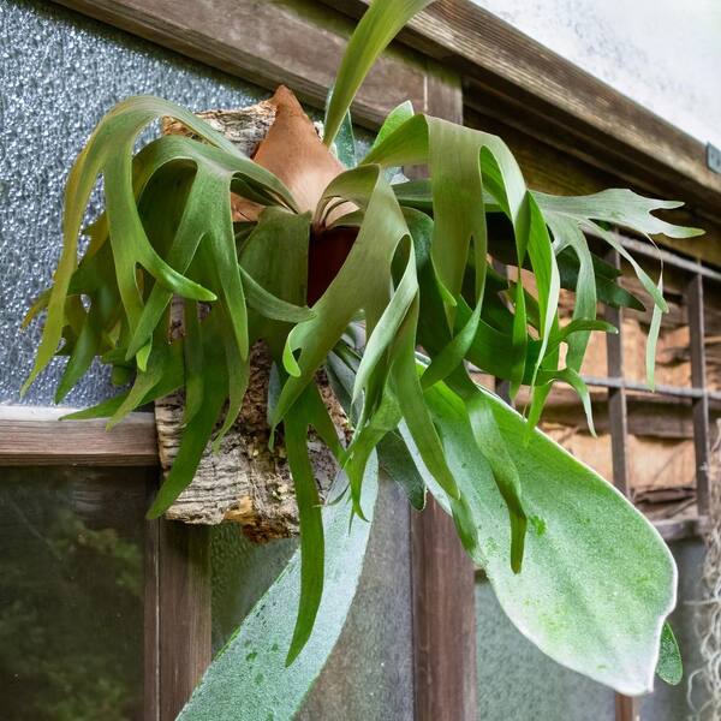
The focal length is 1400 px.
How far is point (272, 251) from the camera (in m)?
1.514
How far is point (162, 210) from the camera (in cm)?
147.5
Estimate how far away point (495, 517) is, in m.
1.522
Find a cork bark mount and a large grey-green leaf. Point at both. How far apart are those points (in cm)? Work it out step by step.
Cork bark mount: at (245, 444), depth ≈ 161.2 cm
Large grey-green leaf: at (565, 550), depth ≈ 149.6 cm
Gap across the image ≈ 36.7 cm
Depth gap = 161.2 − 149.6 = 11.6 cm
Straight-line distance = √(gap across the image² + depth gap²) = √(36.7² + 11.6²) = 38.5 cm
